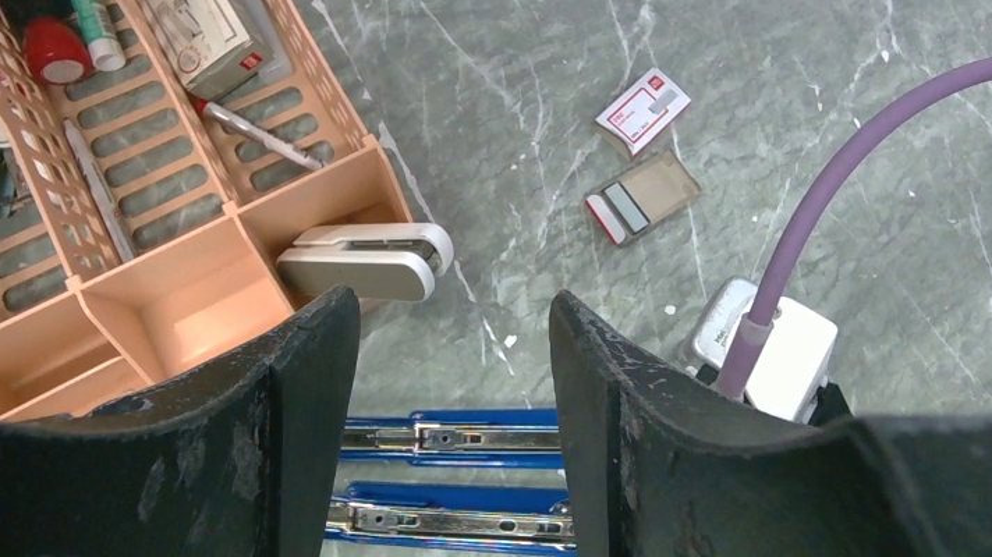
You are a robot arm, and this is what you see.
camera depth of the white stapler at (386, 258) (centimetres):
31.6
the white stapler at (386, 258) measured length (centimetres):
10.4
width (the white stapler at (386, 258)) (centimetres):
4.4
